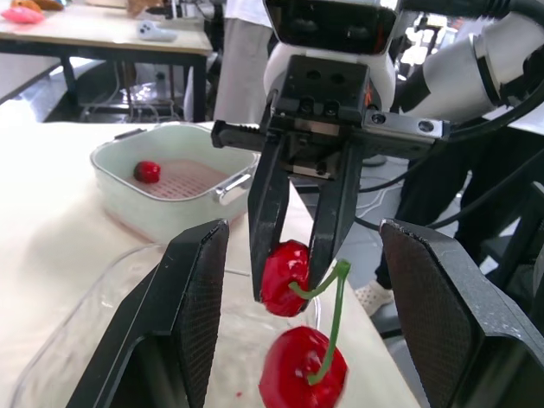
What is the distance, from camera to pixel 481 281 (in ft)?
0.21

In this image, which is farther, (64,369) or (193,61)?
(193,61)

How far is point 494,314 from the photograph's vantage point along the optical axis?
0.192 ft

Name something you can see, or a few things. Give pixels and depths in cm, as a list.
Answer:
- pale perforated colander (182,181): 43.3 cm

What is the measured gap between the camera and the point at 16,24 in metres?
0.97

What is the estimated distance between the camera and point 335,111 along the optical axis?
140mm

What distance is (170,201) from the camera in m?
0.31

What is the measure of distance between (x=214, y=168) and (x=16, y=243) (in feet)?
0.76

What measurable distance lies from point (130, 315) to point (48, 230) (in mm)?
365

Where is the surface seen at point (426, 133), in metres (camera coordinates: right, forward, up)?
(0.065, 0.141, 0.029)

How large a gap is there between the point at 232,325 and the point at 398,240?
235mm

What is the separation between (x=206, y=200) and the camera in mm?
335

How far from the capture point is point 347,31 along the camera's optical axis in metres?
0.13

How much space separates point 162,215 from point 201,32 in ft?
3.31

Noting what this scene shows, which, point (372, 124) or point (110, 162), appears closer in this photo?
point (372, 124)

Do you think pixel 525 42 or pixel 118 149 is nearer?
pixel 525 42

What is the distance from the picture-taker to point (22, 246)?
0.34m

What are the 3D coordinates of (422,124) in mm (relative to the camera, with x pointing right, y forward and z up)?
(65, 145, 34)
